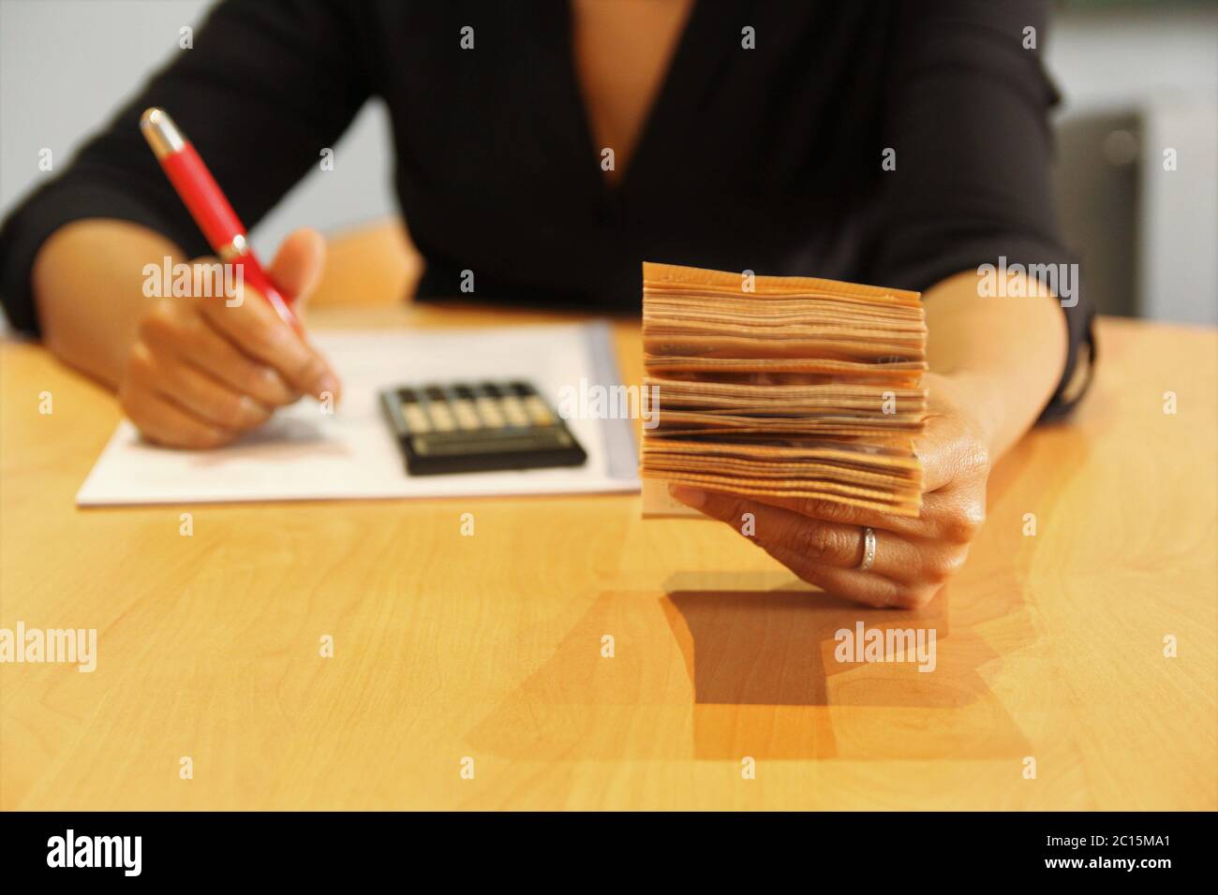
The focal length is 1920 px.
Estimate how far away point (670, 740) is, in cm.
67.7
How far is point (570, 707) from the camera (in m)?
0.696
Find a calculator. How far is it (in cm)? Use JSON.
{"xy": [478, 429], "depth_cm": 90.4}
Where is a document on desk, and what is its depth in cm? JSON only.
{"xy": [364, 433], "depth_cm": 93.5}
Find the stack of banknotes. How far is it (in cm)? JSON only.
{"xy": [780, 388], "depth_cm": 68.5}
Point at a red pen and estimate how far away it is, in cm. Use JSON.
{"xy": [208, 207], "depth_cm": 91.9}
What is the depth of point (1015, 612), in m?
0.759
